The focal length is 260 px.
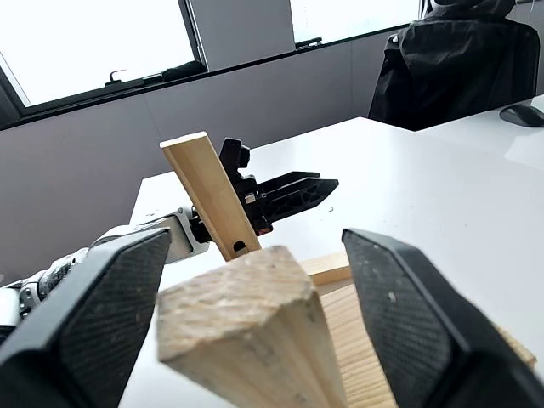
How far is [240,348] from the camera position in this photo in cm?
8.8

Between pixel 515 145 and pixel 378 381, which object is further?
pixel 515 145

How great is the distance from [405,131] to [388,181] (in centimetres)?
29.6

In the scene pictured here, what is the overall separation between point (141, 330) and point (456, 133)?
81.4cm

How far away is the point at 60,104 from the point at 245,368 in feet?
5.37

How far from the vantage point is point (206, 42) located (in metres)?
1.21

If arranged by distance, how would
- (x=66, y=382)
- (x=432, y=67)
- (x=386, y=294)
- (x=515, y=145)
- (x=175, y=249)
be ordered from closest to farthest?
(x=66, y=382) → (x=386, y=294) → (x=175, y=249) → (x=515, y=145) → (x=432, y=67)

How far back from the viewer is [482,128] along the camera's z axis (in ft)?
2.11

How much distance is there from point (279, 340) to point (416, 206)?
0.44 m

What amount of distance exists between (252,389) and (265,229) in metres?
0.17

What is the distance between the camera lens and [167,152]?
0.581 feet

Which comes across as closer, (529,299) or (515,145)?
(529,299)

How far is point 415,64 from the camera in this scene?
0.83 metres

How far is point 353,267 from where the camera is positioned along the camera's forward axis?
9.7 centimetres

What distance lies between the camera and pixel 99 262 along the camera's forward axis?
0.232 feet

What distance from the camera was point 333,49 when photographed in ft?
4.32

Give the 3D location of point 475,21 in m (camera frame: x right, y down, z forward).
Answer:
(0.581, -0.542, 0.693)

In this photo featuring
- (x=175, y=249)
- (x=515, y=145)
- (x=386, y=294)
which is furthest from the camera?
(x=515, y=145)

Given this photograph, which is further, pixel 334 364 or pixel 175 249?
pixel 175 249

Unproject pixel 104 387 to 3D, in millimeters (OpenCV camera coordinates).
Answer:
(-39, 41, 64)

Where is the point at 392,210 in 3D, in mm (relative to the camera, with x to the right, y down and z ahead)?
(225, -16, 451)

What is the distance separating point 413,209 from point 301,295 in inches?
16.72

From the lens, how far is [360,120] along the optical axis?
872mm
